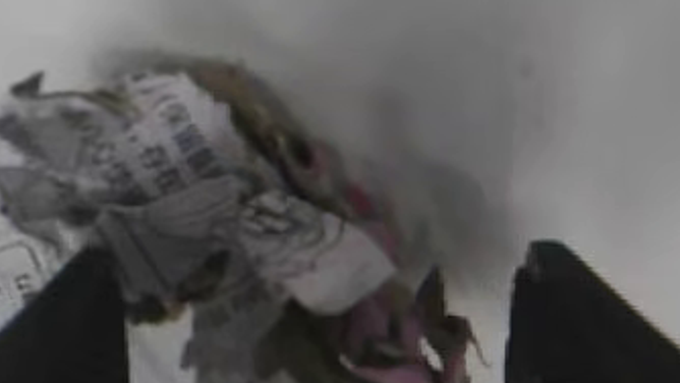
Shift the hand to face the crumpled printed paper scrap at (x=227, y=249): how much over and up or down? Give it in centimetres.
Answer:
left by 1.0 centimetres, up by 0.2 centimetres
